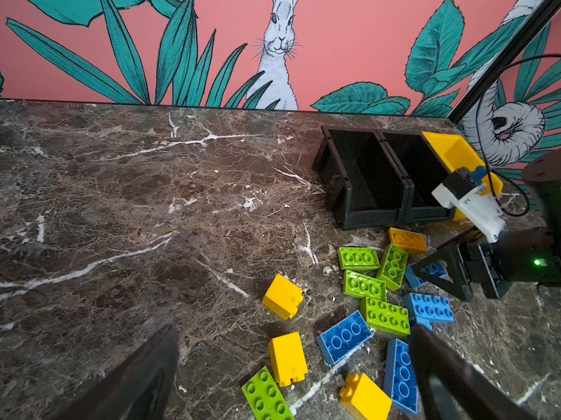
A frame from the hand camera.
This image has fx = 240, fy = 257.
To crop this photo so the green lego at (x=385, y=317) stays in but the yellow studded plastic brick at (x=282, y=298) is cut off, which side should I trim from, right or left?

Left.

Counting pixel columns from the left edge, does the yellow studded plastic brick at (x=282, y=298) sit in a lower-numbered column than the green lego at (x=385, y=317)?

Yes.

